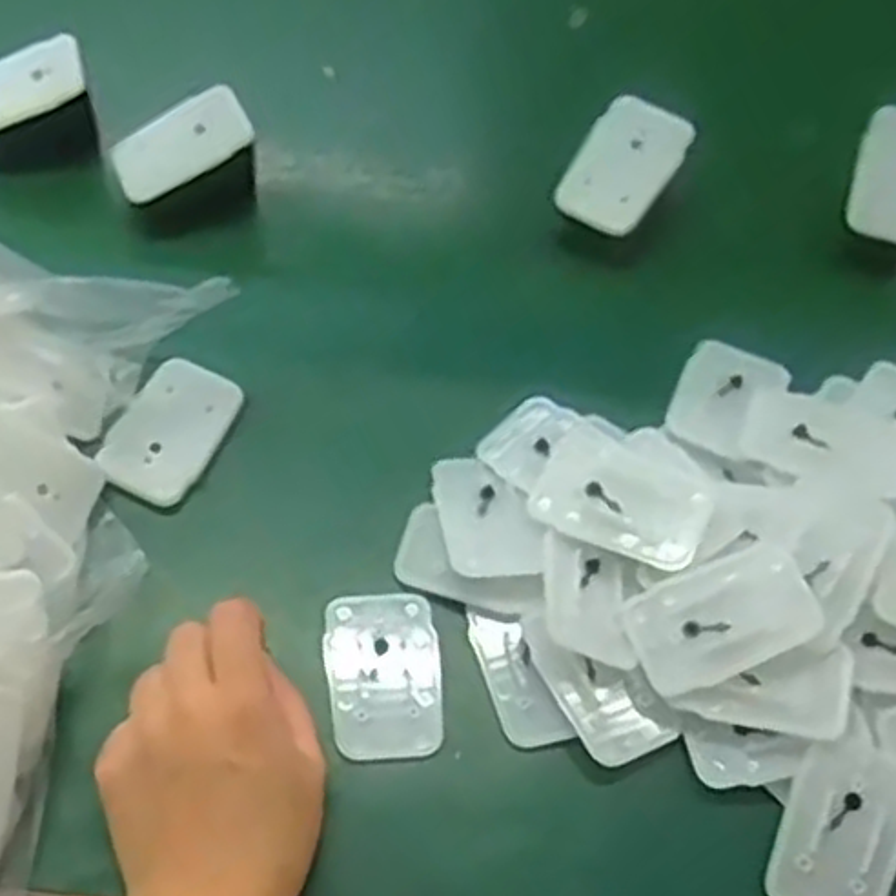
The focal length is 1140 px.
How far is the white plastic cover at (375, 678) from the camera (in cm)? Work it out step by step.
Endpoints: (382, 594), (382, 761)
True span ≈ 6.8 cm
Apparent span = 761 − 594 = 167 px
Distance = focal length × true span ÷ apparent span = 1140 × 6.8 ÷ 167 = 46.4 cm
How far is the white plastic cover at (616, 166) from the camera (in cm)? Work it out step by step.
Endpoints: (659, 106), (587, 228)
True span ≈ 7.0 cm
Apparent span = √((659 − 587)² + (228 − 106)²) = 142 px
Distance = focal length × true span ÷ apparent span = 1140 × 7.0 ÷ 142 = 56.2 cm
